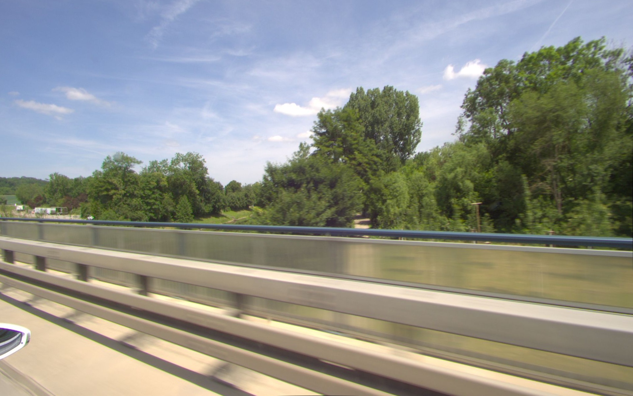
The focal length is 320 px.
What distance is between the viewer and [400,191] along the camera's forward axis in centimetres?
4055

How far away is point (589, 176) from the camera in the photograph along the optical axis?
103ft

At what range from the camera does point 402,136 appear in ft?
259

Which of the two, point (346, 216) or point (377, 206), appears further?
point (377, 206)

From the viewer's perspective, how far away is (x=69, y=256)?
3913mm

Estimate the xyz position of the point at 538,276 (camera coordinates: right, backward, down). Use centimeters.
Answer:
(1229, -1796, 384)

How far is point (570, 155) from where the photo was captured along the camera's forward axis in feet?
111

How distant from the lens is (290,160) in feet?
102

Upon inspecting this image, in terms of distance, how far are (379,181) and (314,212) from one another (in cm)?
1878

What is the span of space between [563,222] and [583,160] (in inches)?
234

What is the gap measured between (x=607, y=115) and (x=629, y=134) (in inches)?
368

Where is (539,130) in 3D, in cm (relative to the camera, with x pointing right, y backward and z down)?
(2315, -3362, -734)

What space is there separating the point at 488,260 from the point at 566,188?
14674 millimetres

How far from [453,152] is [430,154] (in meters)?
4.07

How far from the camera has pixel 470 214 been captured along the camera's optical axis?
135ft

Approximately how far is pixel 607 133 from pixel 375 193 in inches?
910

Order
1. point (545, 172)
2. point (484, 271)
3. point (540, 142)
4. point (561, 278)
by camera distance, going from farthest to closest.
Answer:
point (545, 172) → point (540, 142) → point (484, 271) → point (561, 278)

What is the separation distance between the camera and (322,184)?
1027 inches

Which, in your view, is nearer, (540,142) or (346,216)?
(346,216)

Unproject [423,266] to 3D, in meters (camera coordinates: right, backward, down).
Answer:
(8.40, -25.58, 4.73)

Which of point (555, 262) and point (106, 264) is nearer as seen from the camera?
point (106, 264)

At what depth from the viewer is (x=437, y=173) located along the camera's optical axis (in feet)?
153

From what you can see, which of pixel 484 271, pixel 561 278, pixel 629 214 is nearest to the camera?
pixel 561 278
